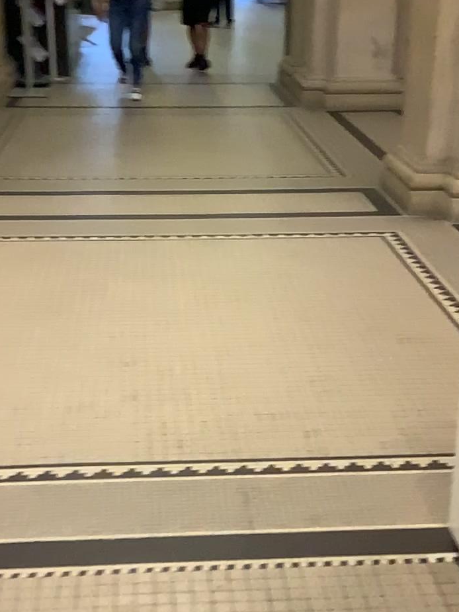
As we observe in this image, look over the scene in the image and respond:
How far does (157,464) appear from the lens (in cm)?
301

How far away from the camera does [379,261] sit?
4.92 metres

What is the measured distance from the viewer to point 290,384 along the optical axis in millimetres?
3561

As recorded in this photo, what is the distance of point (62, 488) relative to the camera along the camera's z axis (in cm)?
287

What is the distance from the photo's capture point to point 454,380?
3629 mm

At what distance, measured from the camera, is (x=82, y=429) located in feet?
10.6

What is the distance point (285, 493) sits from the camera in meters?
2.86

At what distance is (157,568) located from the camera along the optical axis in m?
2.52

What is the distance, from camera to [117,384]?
11.7ft
